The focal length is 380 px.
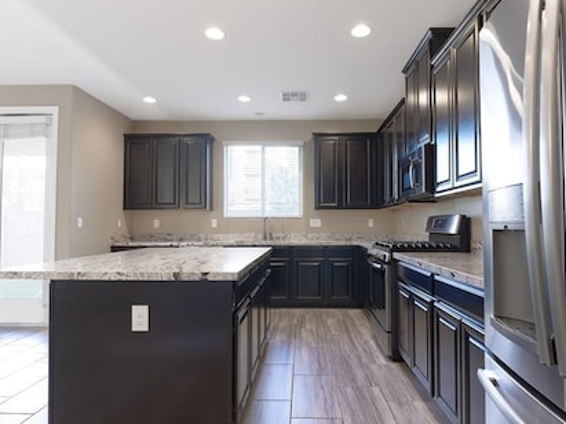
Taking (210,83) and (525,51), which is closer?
(525,51)

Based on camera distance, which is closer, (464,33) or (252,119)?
(464,33)

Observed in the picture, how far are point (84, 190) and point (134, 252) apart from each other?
193cm

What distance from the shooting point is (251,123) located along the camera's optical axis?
5.74 meters

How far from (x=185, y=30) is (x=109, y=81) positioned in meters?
1.62

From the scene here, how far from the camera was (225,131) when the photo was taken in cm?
578

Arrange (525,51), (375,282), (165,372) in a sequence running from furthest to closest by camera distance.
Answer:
(375,282) > (165,372) > (525,51)

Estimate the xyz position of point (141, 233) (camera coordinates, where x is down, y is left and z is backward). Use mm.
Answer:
(325, 2140, -5786)

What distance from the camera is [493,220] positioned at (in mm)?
992

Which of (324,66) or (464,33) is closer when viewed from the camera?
(464,33)

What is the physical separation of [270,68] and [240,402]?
9.87 feet

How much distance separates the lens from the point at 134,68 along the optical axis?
3828 millimetres

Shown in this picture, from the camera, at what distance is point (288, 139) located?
574cm

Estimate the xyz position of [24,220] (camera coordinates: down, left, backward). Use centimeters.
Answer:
(10, 292, -437)

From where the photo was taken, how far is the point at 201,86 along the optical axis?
4284 mm

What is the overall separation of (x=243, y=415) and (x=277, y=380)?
514 mm

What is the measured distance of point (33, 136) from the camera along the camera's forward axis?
4.42 m

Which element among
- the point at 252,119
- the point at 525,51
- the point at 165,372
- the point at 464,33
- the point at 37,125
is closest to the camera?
the point at 525,51

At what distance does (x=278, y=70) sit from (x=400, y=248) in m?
2.14

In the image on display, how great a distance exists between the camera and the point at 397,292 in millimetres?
2982

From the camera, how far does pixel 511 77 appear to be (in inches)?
34.7

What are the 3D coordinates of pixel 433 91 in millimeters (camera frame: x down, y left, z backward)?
(-963, -1205, -2955)

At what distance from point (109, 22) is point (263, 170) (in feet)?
10.2
